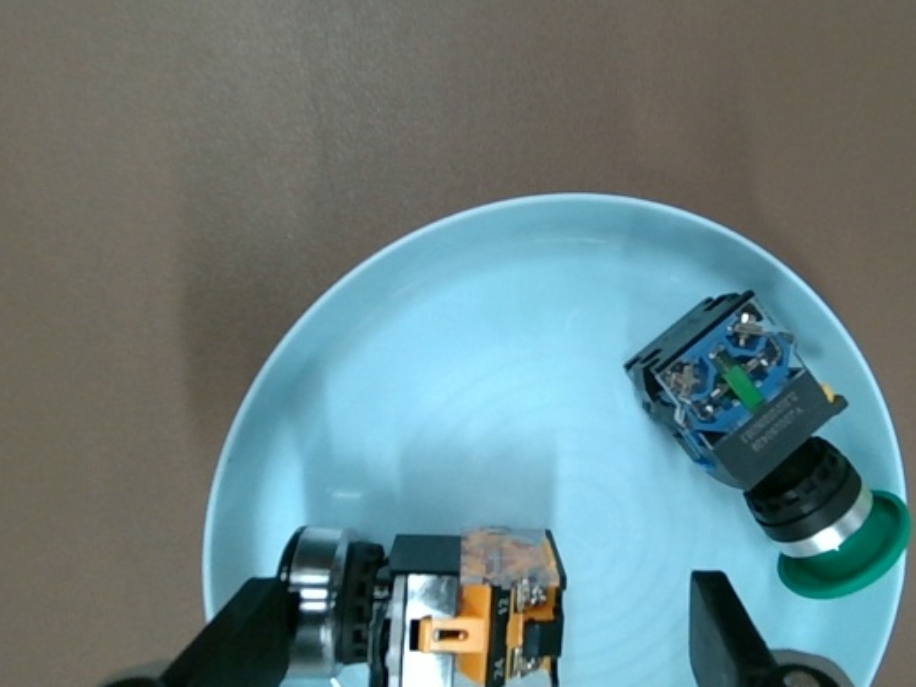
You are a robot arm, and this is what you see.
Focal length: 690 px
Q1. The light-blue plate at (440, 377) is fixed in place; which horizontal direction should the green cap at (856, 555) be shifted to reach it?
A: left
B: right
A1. A

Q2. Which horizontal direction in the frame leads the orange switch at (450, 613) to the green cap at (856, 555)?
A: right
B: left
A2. A

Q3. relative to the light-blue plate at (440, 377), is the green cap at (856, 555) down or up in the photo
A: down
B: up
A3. A

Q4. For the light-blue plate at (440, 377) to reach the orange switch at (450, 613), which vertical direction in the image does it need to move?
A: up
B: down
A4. B

